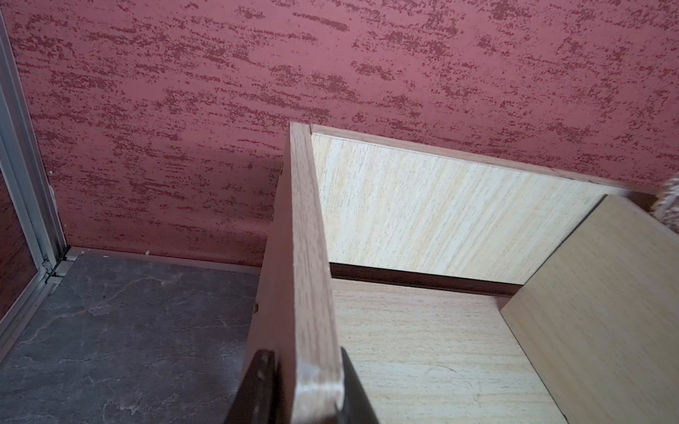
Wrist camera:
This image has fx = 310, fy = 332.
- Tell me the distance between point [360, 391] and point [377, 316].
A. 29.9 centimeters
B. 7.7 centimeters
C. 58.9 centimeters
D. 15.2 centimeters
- D
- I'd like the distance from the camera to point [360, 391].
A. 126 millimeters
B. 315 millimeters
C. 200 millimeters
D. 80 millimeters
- D
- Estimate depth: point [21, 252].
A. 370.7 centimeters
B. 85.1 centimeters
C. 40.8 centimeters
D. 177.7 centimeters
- C
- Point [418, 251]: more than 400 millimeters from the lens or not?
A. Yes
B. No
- B
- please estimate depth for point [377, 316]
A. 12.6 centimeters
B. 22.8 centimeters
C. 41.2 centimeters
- B
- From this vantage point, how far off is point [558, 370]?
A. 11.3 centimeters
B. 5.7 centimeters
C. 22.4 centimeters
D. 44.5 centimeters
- C
